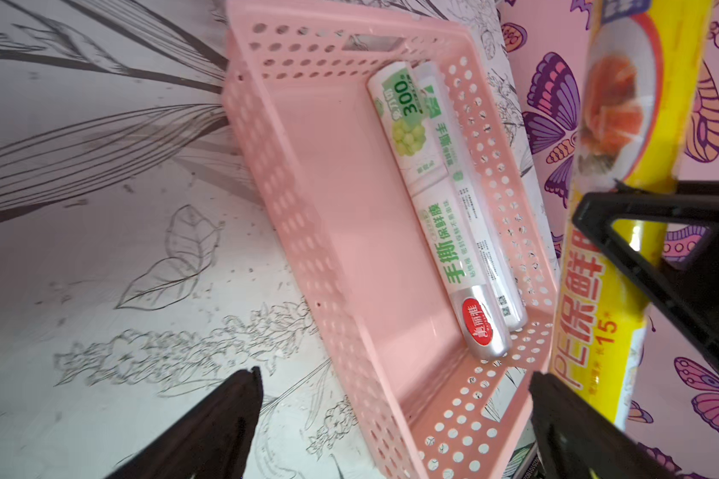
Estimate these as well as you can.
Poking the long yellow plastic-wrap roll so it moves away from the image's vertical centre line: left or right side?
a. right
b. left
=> b
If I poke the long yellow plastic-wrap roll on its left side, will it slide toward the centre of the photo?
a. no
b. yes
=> a
